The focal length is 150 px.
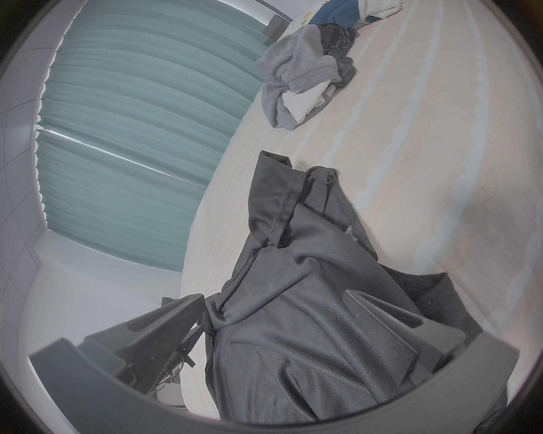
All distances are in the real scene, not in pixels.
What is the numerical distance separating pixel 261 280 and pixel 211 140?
1.471 m

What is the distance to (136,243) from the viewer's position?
1663 mm

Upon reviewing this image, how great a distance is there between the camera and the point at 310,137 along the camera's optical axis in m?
0.237

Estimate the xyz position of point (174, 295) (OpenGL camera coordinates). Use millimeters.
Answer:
(-1512, -1217, -1941)

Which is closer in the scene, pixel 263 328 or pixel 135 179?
pixel 263 328

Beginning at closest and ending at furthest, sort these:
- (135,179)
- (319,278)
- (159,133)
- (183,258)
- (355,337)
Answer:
(355,337)
(319,278)
(159,133)
(135,179)
(183,258)

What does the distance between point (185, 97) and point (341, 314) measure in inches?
64.57

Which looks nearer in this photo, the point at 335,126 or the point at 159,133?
the point at 335,126

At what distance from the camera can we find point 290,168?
0.177 metres

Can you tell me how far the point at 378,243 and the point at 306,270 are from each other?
0.079 metres

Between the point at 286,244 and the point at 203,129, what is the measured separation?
1476 millimetres

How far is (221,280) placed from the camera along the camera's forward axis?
1.159 ft

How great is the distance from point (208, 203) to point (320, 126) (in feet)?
2.653

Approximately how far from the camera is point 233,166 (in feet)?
2.097

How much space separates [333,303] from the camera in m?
0.123

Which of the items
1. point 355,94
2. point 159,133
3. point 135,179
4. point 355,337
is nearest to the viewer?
point 355,337

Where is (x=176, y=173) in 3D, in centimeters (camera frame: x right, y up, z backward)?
(-97.2, 44.4, -137.5)

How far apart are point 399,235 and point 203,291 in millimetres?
550

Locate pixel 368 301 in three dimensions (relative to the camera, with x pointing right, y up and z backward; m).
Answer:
(0.053, -0.046, -0.068)

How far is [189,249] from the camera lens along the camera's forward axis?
1064mm

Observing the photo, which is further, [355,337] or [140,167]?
[140,167]

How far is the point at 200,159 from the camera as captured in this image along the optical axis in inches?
53.95

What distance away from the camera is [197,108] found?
109.0 cm
